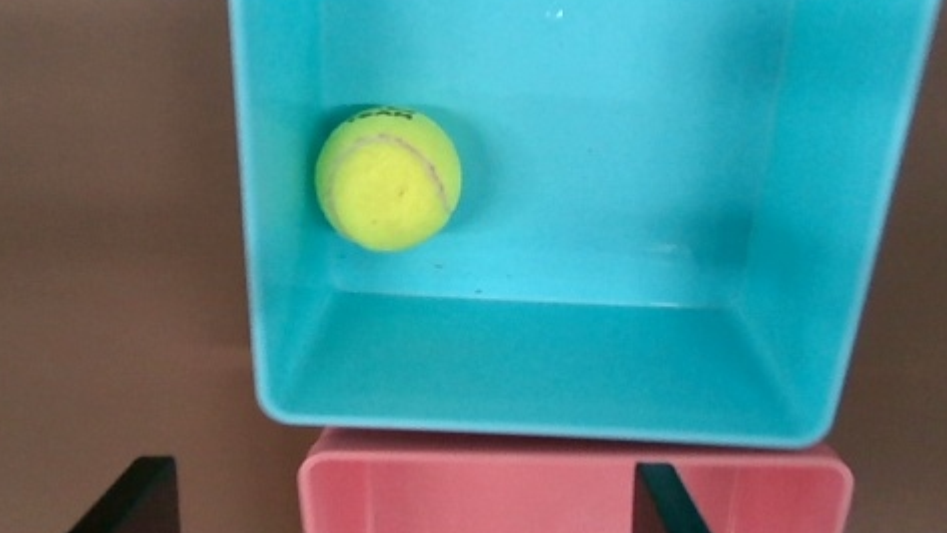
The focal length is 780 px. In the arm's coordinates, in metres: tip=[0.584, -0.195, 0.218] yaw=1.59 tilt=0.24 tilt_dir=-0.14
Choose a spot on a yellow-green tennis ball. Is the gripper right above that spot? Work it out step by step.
Yellow-green tennis ball: pixel (389, 181)
Where the gripper would land: (449, 190)
Error right in the image ≈ -0.025 m
Error up in the image ≈ 0.007 m
Image right, in the arm's axes = (cos(yaw), sin(yaw)) = (cos(1.59), sin(1.59)) = (-0.019, 1.000)
Image up, in the arm's axes = (-sin(yaw), cos(yaw)) = (-1.000, -0.019)
Move = error right * image right + error up * image up = -0.025 * (-0.019, 1.000) + 0.007 * (-1.000, -0.019) = (-0.007, -0.025) m
Target = tip + move = (0.584, -0.195) + (-0.007, -0.025) = (0.577, -0.220) m
Distance to move = sqrt((-0.007)^2 + (-0.025)^2) = 0.026 m
Lined up (within 0.02 m)? 0.026 >= 0.02, so no
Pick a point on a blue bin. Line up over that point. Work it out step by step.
Blue bin: pixel (879, 115)
Where the gripper would land: (449, 190)
Error right in the image ≈ 0.158 m
Error up in the image ≈ 0.043 m
Image right, in the arm's axes = (cos(yaw), sin(yaw)) = (cos(1.59), sin(1.59)) = (-0.019, 1.000)
Image up, in the arm's axes = (-sin(yaw), cos(yaw)) = (-1.000, -0.019)
Move = error right * image right + error up * image up = 0.158 * (-0.019, 1.000) + 0.043 * (-1.000, -0.019) = (-0.046, 0.157) m
Target = tip + move = (0.584, -0.195) + (-0.046, 0.157) = (0.538, -0.038) m
Distance to move = sqrt((-0.046)^2 + 0.157^2) = 0.164 m
Lined up before the move (within 0.02 m)? 0.164 >= 0.02, so no
